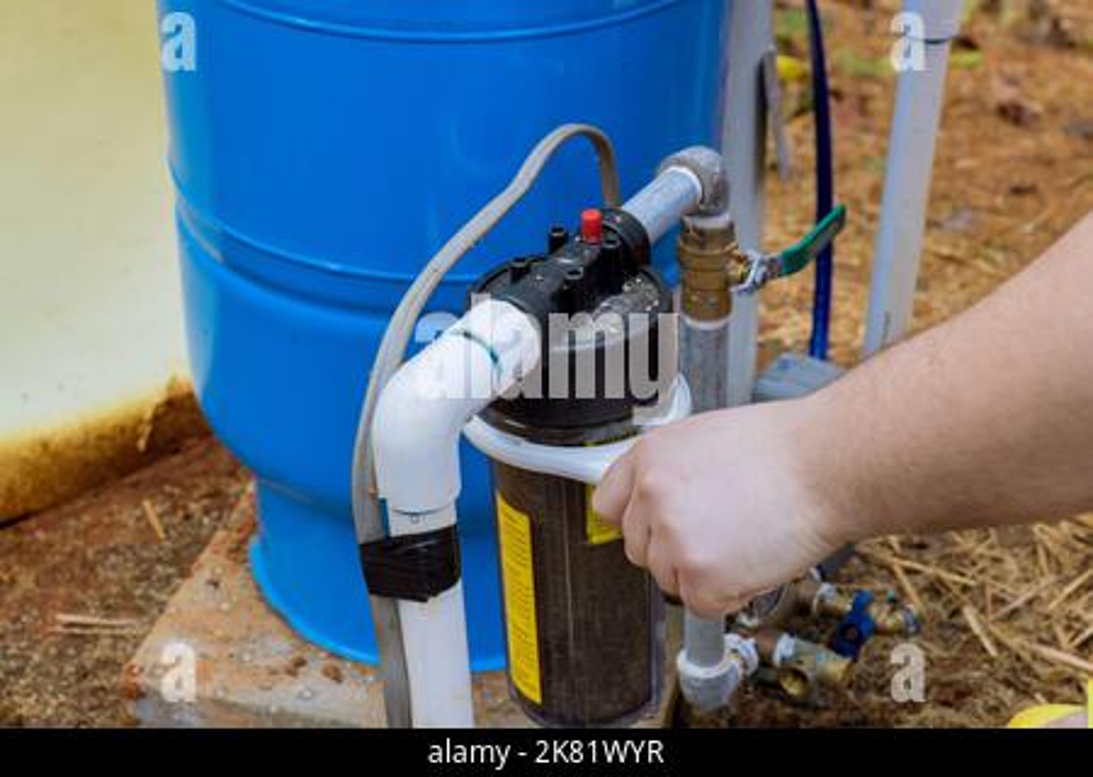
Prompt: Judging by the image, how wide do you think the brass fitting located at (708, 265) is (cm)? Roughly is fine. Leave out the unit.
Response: 4

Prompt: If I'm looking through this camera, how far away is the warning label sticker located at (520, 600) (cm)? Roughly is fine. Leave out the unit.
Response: 154

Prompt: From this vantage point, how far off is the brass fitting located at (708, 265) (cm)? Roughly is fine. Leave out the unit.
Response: 151

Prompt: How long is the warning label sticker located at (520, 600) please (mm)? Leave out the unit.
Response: 139

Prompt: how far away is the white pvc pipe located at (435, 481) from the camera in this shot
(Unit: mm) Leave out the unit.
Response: 1313

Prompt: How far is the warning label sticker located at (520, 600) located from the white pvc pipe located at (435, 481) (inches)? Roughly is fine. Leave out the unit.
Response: 10

